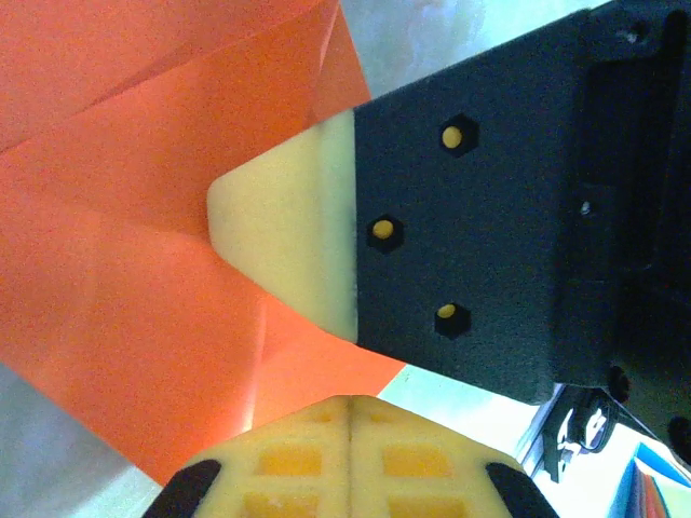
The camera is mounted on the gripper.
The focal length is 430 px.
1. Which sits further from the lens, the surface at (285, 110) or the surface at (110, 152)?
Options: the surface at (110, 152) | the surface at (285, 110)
the surface at (285, 110)
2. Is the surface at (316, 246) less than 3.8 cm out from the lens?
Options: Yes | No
No
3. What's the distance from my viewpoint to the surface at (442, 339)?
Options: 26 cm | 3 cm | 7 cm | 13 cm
7 cm
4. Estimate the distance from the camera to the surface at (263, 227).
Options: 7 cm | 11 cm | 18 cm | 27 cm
7 cm
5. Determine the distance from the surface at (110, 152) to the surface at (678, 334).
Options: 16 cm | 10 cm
10 cm
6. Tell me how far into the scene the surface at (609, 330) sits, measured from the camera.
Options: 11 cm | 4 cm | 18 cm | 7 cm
7 cm
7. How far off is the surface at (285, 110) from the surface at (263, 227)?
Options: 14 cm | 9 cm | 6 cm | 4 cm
4 cm
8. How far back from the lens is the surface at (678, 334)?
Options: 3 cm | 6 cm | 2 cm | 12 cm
6 cm
